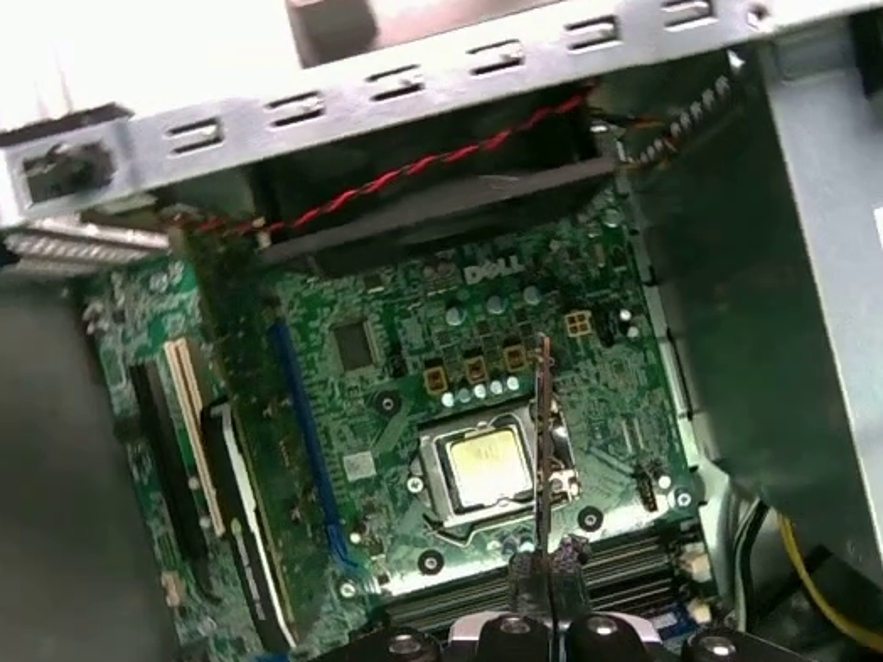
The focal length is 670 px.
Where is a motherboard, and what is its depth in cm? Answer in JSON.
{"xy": [327, 435], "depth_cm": 30.1}
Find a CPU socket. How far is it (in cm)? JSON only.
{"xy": [474, 465], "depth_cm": 29.7}
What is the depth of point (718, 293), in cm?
23.1
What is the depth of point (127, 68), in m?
0.308
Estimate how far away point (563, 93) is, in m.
0.155
